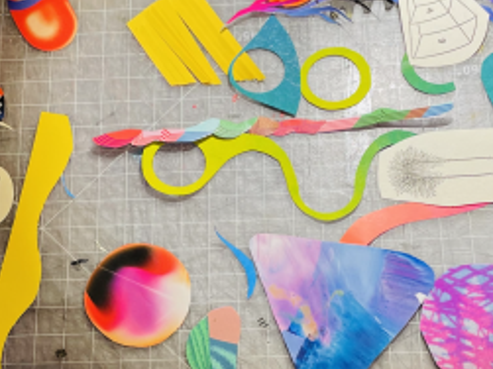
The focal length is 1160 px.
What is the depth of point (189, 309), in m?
0.626
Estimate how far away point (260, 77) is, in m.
0.661
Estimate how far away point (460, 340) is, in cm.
61.0
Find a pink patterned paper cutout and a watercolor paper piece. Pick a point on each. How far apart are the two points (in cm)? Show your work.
Pink patterned paper cutout: at (480, 334), depth: about 61.0 cm
Watercolor paper piece: at (270, 126), depth: about 65.2 cm
Gap across the image: about 15.8 cm
Depth gap = 65.2 - 61.0 = 4.2 cm
Total distance = sqrt(gap across the image^2 + depth gap^2) = sqrt(15.8^2 + 4.2^2) = 16.3 cm
